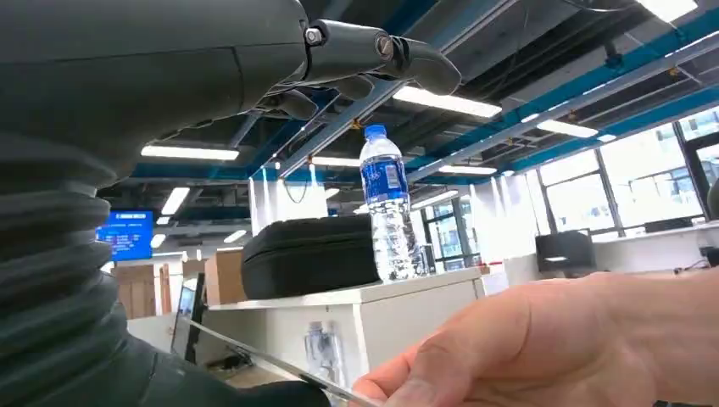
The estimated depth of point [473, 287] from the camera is 21 in.
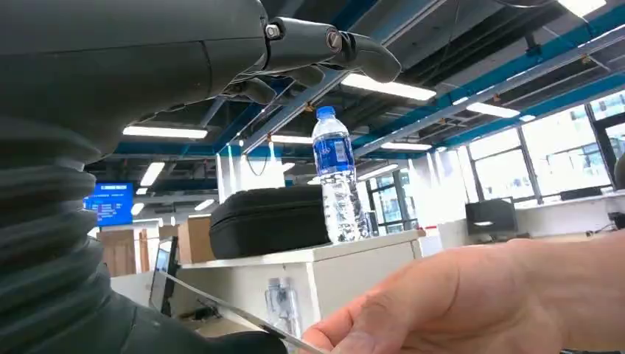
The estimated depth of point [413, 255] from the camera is 21 in.
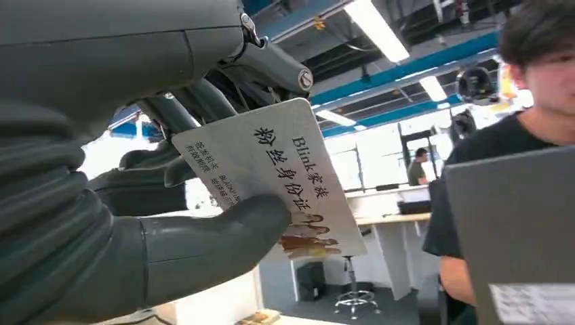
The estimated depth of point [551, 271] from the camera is 7 in.
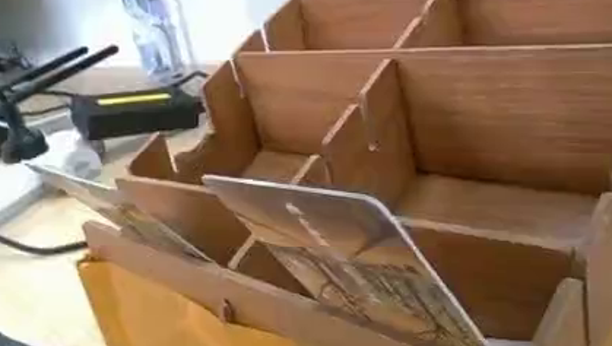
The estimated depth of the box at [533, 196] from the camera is 9 in.
